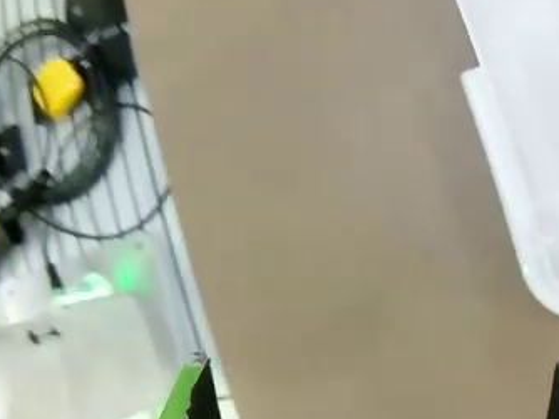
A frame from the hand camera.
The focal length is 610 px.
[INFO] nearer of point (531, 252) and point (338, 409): Point (531, 252)
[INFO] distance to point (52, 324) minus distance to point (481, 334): 13.3 cm
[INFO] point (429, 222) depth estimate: 41.1 cm
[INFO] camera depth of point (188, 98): 47.7 cm
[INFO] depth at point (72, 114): 68.5 cm
